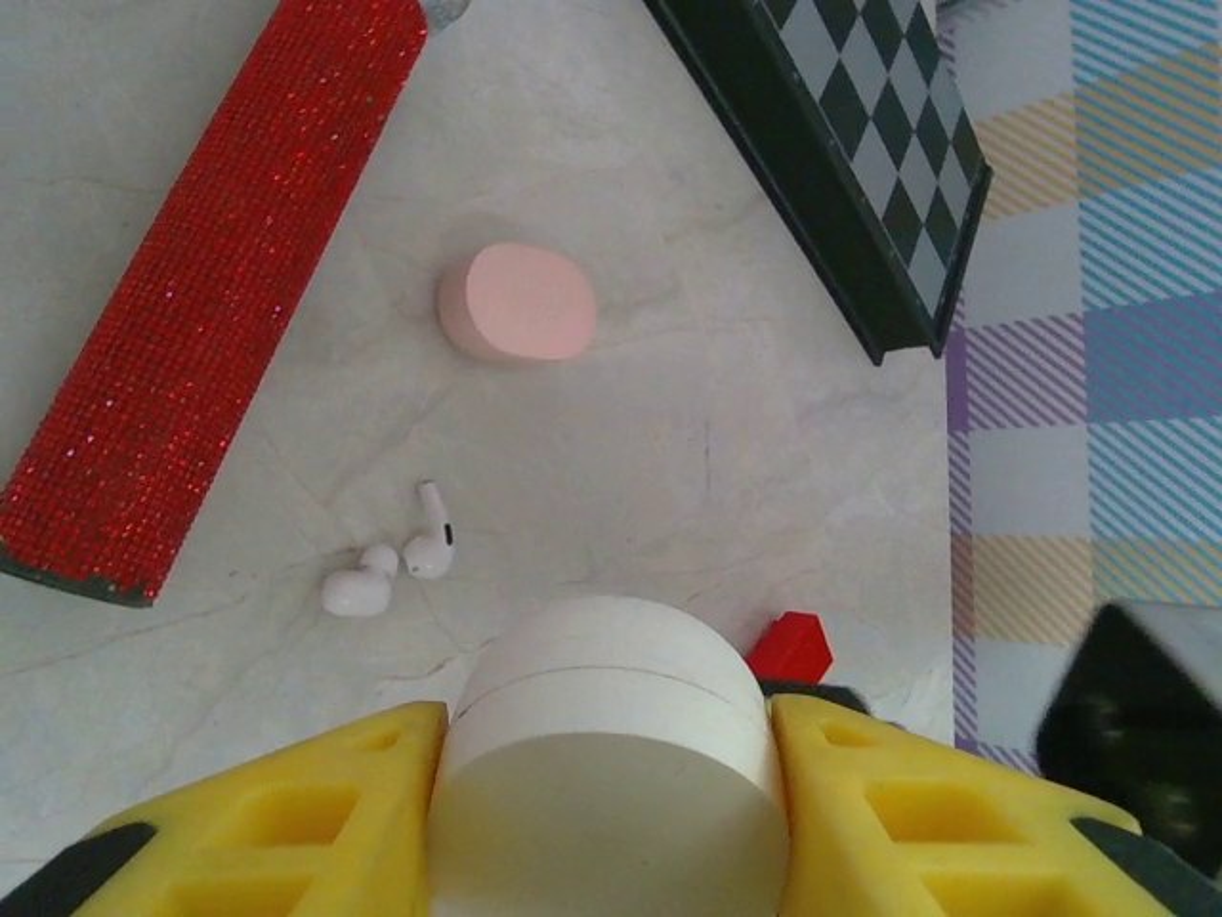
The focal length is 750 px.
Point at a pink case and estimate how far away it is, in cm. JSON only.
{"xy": [516, 306], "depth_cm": 26.2}
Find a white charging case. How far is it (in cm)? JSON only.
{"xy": [608, 698], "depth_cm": 7.3}
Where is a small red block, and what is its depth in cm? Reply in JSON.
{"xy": [789, 646], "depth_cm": 37.7}
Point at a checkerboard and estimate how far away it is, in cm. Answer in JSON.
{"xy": [841, 153], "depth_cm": 39.0}
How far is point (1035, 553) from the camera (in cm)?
60.1
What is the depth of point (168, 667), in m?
0.207
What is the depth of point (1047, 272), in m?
0.596
